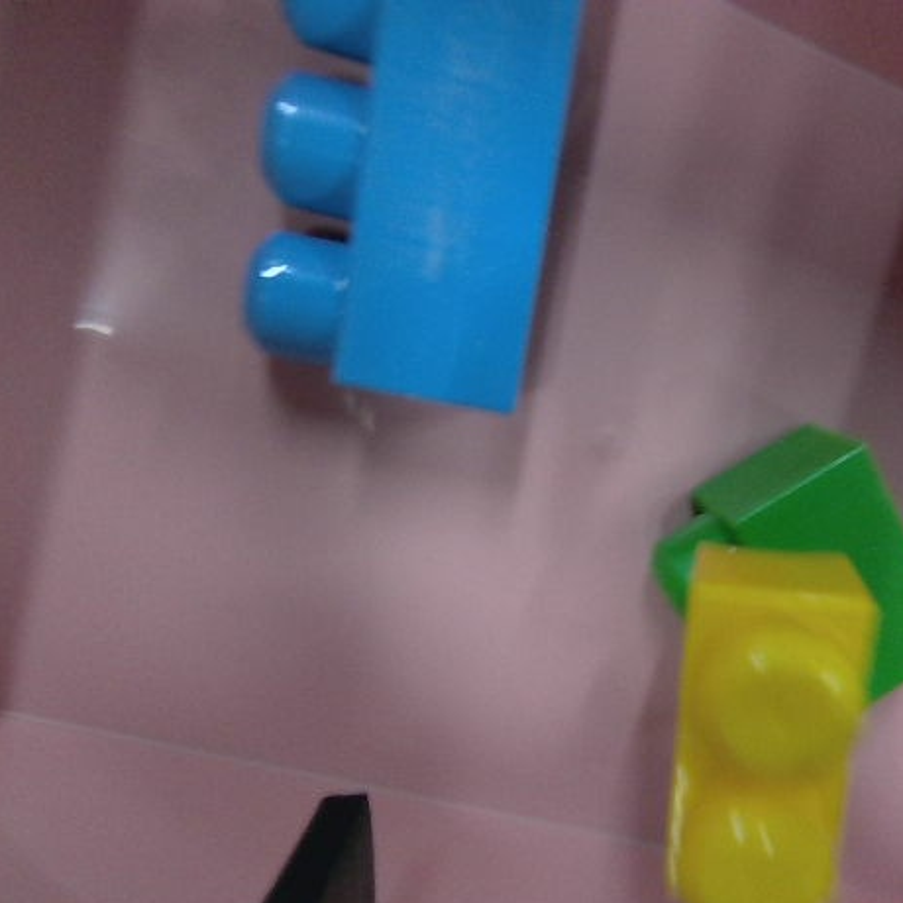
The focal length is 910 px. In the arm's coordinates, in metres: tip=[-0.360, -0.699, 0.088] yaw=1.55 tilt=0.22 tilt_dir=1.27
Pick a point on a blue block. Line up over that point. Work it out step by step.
Blue block: at (432, 158)
Spot straight below the gripper: (654, 801)
Offset right in the image ≈ -0.030 m
Offset up in the image ≈ 0.116 m
Image right, in the arm's axes = (cos(yaw), sin(yaw)) = (cos(1.55), sin(1.55)) = (0.021, 1.000)
Image up, in the arm's axes = (-sin(yaw), cos(yaw)) = (-1.000, 0.021)
Move = offset right × image right + offset up × image up = -0.030 × (0.021, 1.000) + 0.116 × (-1.000, 0.021) = (-0.117, -0.028) m
Target = tip + move = (-0.360, -0.699) + (-0.117, -0.028) = (-0.477, -0.727) m
Distance to move = √((-0.117)² + (-0.028)²) = 0.120 m
Already lined up (within 0.02 m)? 0.120 ≥ 0.02, so no
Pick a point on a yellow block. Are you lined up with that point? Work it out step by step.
Yellow block: at (782, 623)
Spot straight below the gripper: (654, 801)
Offset right in the image ≈ 0.021 m
Offset up in the image ≈ 0.032 m
Image right, in the arm's axes = (cos(yaw), sin(yaw)) = (cos(1.55), sin(1.55)) = (0.021, 1.000)
Image up, in the arm's axes = (-sin(yaw), cos(yaw)) = (-1.000, 0.021)
Move = offset right × image right + offset up × image up = 0.021 × (0.021, 1.000) + 0.032 × (-1.000, 0.021) = (-0.032, 0.022) m
Target = tip + move = (-0.360, -0.699) + (-0.032, 0.022) = (-0.392, -0.677) m
Distance to move = √((-0.032)² + 0.022²) = 0.039 m
Lined up (within 0.02 m)? 0.039 ≥ 0.02, so no
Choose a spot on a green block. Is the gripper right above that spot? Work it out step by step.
Green block: at (807, 495)
Spot straight below the gripper: (654, 801)
Offset right in the image ≈ 0.054 m
Offset up in the image ≈ 0.042 m
Image right, in the arm's axes = (cos(yaw), sin(yaw)) = (cos(1.55), sin(1.55)) = (0.021, 1.000)
Image up, in the arm's axes = (-sin(yaw), cos(yaw)) = (-1.000, 0.021)
Move = offset right × image right + offset up × image up = 0.054 × (0.021, 1.000) + 0.042 × (-1.000, 0.021) = (-0.041, 0.055) m
Target = tip + move = (-0.360, -0.699) + (-0.041, 0.055) = (-0.401, -0.644) m
Distance to move = √((-0.041)² + 0.055²) = 0.069 m
Lined up (within 0.02 m)? 0.069 ≥ 0.02, so no
